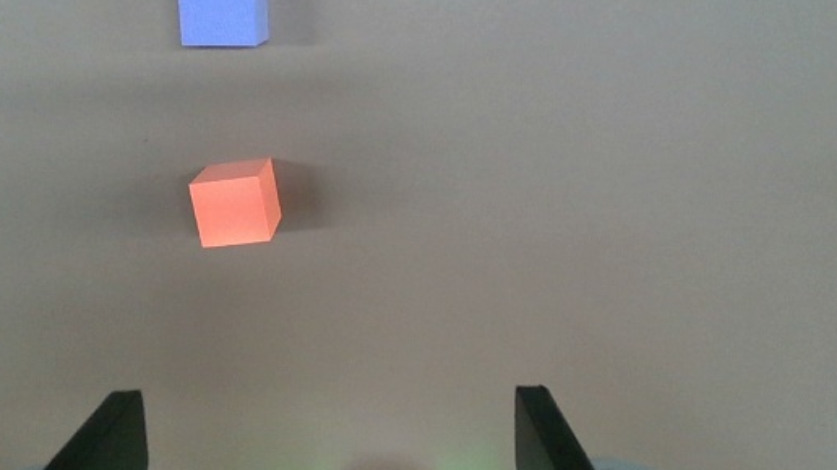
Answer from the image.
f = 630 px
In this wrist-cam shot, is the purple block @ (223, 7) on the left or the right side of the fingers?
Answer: left
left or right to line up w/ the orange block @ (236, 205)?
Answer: left
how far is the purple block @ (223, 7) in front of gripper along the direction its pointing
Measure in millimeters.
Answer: 361 mm
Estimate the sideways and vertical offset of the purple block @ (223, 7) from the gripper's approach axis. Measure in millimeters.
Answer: 106 mm to the left / 150 mm up
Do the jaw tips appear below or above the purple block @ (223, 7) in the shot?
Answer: below
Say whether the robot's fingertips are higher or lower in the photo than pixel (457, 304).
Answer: lower
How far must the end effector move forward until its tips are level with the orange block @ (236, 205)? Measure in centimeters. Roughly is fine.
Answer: 40 cm
